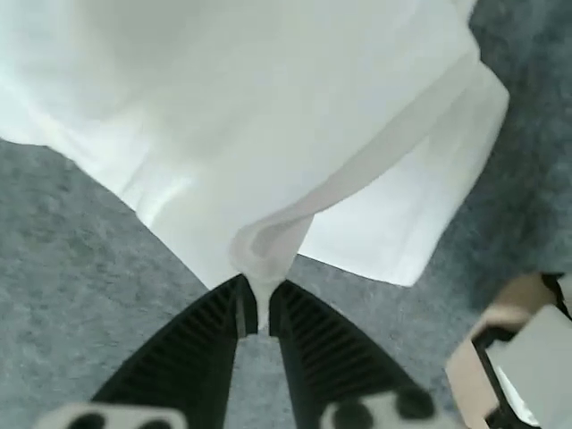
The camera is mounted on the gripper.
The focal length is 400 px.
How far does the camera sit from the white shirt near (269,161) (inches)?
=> 7
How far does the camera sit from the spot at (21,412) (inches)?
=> 10
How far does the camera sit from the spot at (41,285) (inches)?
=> 9
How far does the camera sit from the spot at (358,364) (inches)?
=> 3
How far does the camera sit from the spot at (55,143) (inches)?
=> 7
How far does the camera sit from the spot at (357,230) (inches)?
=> 8
